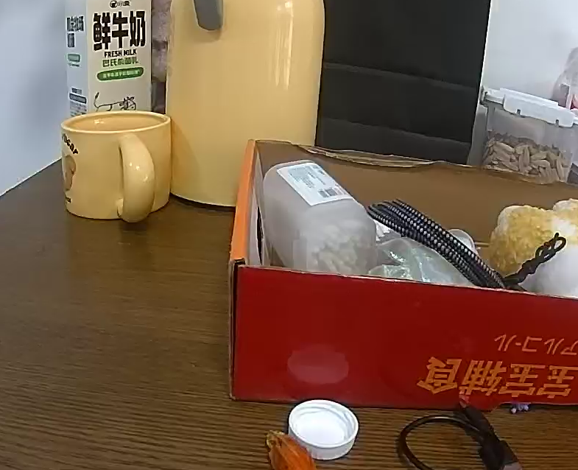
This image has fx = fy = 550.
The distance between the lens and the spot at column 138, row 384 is 252 mm.
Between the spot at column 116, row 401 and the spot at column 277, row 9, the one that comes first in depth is the spot at column 116, row 401.
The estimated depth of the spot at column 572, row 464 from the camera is 221 mm.
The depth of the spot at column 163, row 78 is 573 mm.
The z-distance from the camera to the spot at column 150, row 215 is 456 mm.
